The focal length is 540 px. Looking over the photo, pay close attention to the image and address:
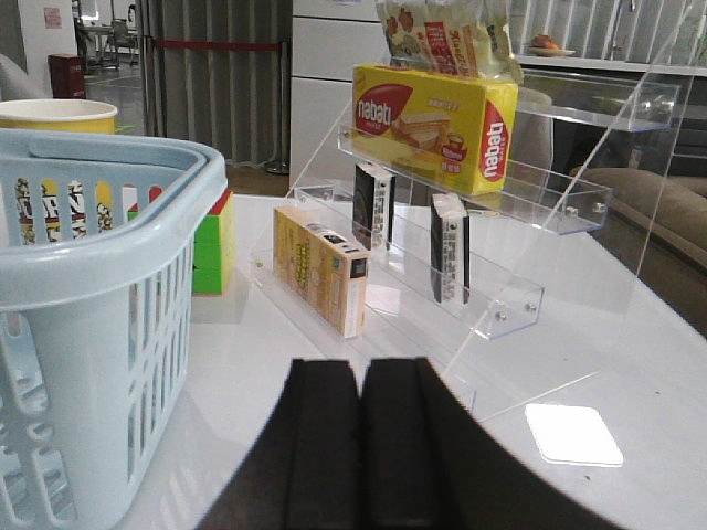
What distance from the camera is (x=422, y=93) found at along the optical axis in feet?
1.590

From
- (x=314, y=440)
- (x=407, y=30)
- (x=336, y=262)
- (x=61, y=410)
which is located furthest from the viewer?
(x=407, y=30)

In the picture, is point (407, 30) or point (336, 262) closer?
point (336, 262)

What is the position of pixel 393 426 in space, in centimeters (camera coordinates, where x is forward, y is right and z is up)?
(9.2, 0.7, -2.9)

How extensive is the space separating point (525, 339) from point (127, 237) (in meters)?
0.412

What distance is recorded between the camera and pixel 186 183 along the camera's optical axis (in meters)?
0.310

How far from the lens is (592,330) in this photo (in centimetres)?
55.5

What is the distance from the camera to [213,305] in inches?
21.71

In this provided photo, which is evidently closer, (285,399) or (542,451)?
(285,399)

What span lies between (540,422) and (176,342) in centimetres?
27.5

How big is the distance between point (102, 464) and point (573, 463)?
0.986 feet

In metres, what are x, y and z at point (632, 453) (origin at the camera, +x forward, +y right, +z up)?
(0.391, 0.201, -0.143)

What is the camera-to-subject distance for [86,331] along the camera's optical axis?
23.1 cm

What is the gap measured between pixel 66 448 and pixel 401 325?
1.100ft

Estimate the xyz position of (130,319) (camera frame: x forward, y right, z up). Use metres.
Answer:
(0.264, -0.106, -0.033)

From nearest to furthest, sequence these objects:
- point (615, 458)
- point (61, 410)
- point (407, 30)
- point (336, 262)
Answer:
point (61, 410) → point (615, 458) → point (336, 262) → point (407, 30)

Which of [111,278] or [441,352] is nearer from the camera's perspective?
[111,278]

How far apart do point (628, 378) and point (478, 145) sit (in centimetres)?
24.3

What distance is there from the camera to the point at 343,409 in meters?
0.094

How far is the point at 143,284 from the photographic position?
268 millimetres

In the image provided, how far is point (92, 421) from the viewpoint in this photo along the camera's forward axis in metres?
0.258

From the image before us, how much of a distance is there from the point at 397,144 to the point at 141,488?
36.0 centimetres

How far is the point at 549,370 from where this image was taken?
1.581 ft
